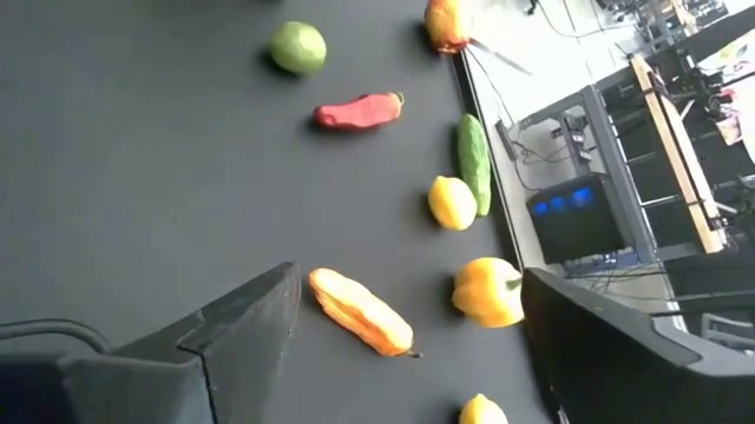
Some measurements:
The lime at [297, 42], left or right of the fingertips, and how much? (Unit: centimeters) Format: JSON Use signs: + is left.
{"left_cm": 9}
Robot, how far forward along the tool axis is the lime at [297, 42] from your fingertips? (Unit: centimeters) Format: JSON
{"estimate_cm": 31}
